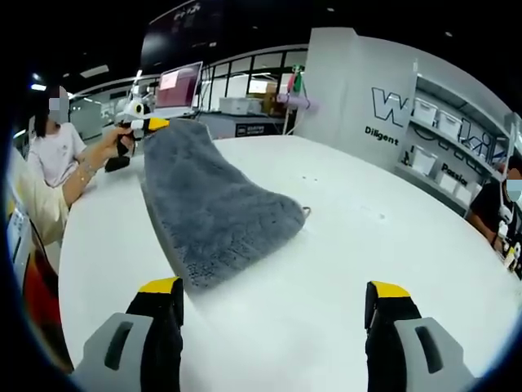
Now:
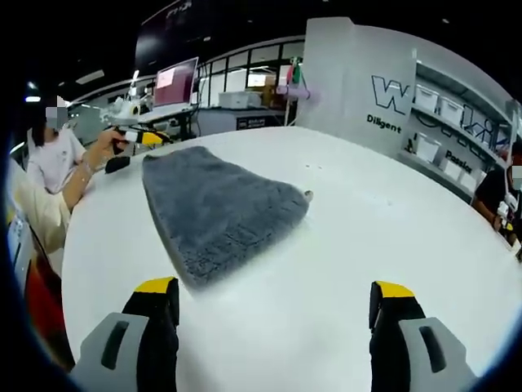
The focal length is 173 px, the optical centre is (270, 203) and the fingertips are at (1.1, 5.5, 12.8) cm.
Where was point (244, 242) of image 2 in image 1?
[247, 256]
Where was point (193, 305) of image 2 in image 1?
[194, 313]
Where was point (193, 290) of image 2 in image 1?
[195, 299]
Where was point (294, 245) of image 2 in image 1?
[293, 259]
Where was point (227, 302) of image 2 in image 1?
[226, 312]
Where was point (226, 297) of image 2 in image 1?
[225, 307]
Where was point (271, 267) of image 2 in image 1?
[269, 280]
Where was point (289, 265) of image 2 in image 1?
[287, 278]
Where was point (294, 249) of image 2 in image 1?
[292, 263]
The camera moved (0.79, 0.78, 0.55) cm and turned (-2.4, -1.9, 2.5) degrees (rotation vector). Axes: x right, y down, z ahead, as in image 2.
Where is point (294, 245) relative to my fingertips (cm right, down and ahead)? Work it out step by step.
Same point in image 1: (293, 259)
Lens distortion: small
With the camera's turn undone = (293, 259) rotated by (2.4, 1.9, -2.5) degrees = (301, 250)
Shift in x = 301 − 294 = 7 px, too small to triangulate
Depth ≈ 21.5 cm
Right of the camera = (x − centre x) × depth ÷ focal length = (294 − 270) × 21.5 ÷ 173 = 3.0 cm
Down from the camera = (y − centre y) × depth ÷ focal length = (245 − 203) × 21.5 ÷ 173 = 5.2 cm
Offset = (right, down, depth) − fingertips = (3.0, 5.2, 21.5) − (1.1, 5.5, 12.8) = (1.9, -0.3, 8.7) cm
If I closed now, would that point be between the fingertips? no
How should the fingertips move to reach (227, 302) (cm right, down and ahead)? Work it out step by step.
Same point in image 1: (226, 312)
Lens distortion: too large to triangulate
Depth ≈ 14.3 cm
Right of the camera ≈ -4.2 cm
Down from the camera ≈ 9.5 cm
Offset = (right, down, depth) − fingertips = (-4.2, 9.5, 14.3) − (1.1, 5.5, 12.8) = (-5.3, 4.0, 1.5) cm
If I closed now, would that point be between the fingertips? no
